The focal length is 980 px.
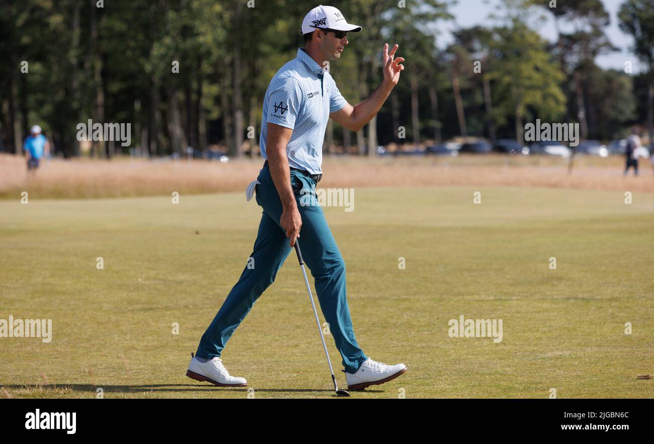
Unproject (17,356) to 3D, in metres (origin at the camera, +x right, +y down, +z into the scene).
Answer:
(-2.71, 1.18, 8.59)

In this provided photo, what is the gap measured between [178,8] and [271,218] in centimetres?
6103

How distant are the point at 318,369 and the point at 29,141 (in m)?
27.0

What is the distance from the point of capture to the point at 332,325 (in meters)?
6.79

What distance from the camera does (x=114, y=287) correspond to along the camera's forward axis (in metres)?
12.4

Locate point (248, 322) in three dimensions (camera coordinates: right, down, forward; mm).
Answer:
(-816, 1038, 10172)

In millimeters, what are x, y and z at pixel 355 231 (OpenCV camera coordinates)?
(579, 184, 19969)

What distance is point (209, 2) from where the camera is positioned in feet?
213

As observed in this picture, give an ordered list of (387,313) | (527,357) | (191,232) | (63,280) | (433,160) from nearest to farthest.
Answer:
(527,357) → (387,313) → (63,280) → (191,232) → (433,160)

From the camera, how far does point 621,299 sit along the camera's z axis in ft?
36.4

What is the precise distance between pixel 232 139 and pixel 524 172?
3647cm

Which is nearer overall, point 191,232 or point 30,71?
point 191,232

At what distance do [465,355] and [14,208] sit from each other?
2067 cm

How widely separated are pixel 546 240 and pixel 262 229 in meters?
11.9

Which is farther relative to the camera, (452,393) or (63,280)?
(63,280)

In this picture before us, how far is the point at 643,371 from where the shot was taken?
7301mm

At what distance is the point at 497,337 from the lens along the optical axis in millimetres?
9102

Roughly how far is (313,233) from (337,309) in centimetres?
56

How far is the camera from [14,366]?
26.7 feet

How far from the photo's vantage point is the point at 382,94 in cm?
724

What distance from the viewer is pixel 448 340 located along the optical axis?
899 cm

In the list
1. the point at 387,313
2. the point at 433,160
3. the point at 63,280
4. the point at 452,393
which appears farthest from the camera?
the point at 433,160

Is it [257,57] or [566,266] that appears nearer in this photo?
[566,266]
